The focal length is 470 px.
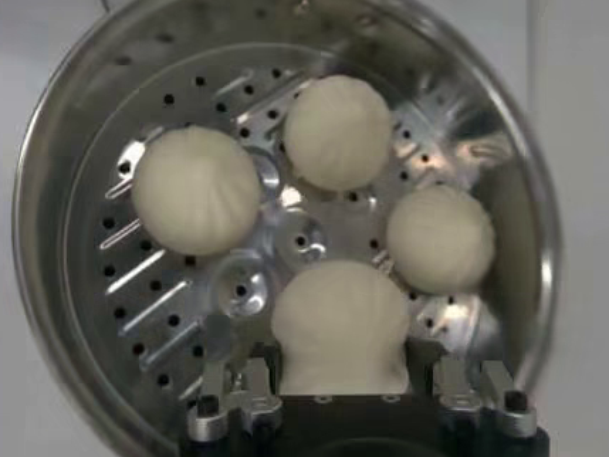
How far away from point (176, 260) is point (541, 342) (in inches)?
8.79

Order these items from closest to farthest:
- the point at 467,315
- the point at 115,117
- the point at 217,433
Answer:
the point at 217,433 → the point at 115,117 → the point at 467,315

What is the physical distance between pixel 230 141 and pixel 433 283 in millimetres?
155

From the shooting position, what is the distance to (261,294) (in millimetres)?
294

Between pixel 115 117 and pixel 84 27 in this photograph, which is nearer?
pixel 115 117

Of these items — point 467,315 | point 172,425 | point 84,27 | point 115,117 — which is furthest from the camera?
point 84,27

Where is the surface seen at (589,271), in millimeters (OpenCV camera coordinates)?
(300, 45, 476)

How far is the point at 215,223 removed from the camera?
0.246 m

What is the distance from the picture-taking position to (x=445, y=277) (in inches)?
11.69

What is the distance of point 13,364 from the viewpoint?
38.2 centimetres

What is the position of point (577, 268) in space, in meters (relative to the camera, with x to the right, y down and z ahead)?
(0.296, 0.044, 0.492)

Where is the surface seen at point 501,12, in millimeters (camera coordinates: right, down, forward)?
(262, -286, 615)

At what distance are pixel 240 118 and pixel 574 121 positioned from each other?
41.6cm

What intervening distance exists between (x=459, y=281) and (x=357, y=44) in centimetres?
17.7

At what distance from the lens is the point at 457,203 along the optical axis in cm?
30.4

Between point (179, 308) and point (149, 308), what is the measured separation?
1.7cm

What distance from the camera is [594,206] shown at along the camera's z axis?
487 mm

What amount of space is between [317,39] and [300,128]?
8.1 centimetres

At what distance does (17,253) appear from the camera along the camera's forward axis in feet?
0.658

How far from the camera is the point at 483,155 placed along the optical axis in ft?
1.093

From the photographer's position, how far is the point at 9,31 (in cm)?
45.1

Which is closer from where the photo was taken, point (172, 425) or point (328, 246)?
point (172, 425)

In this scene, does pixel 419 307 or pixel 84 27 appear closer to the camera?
pixel 419 307
